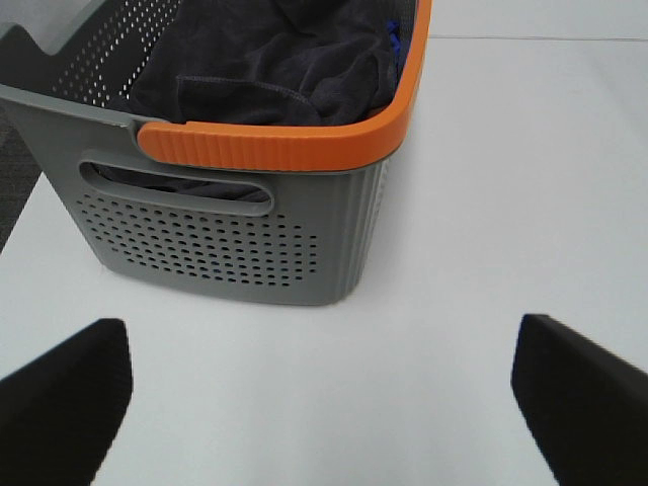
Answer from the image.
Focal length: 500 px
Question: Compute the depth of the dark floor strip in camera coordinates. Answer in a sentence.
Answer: The dark floor strip sits about 1.436 m away.

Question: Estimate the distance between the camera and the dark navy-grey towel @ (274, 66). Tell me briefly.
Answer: Maybe 0.531 m.

